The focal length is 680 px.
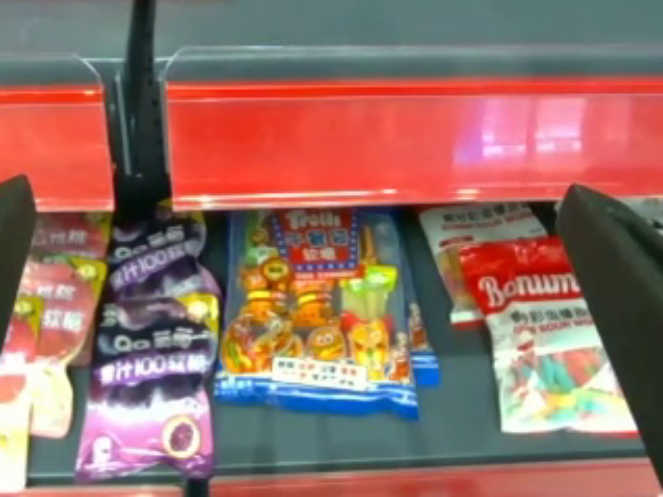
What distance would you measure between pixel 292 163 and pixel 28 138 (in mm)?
82

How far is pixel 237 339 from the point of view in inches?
18.16

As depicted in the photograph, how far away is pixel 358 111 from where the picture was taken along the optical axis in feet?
0.689

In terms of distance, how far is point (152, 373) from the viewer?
45.0 centimetres

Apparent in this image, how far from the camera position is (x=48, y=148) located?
0.201 metres

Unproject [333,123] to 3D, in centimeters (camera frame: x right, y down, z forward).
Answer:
(0.0, -3.9, 21.1)

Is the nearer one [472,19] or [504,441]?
[472,19]

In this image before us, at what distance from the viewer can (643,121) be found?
226mm

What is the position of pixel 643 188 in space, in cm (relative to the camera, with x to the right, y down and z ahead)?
(10.3, -2.0, 23.9)

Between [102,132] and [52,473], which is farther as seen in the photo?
[52,473]

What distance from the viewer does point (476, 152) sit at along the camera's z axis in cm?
22.4

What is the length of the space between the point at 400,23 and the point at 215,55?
0.207ft

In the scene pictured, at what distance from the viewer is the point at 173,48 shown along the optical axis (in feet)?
0.691

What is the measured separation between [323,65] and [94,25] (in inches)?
2.98

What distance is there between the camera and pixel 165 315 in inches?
17.97
